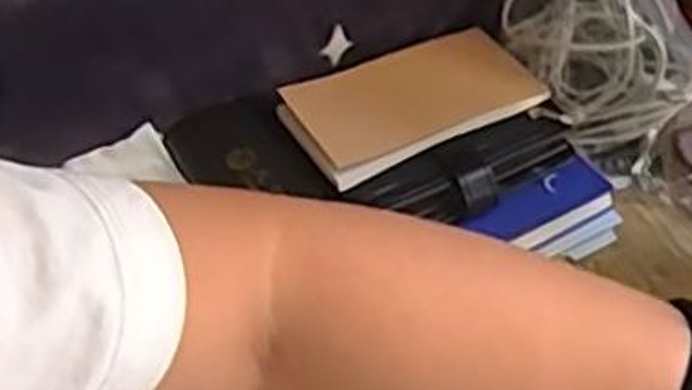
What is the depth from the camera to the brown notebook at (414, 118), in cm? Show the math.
Opposite edges: (300, 145), (509, 53)
Actual size across the view ≈ 12.9 cm
Size in pixels = √((509 - 300)² + (145 - 53)²) = 228 px
Focal length ≈ 1050 px
Distance = focal length × actual size / size in pixels = 1050 × 12.9 / 228 = 59.4 cm
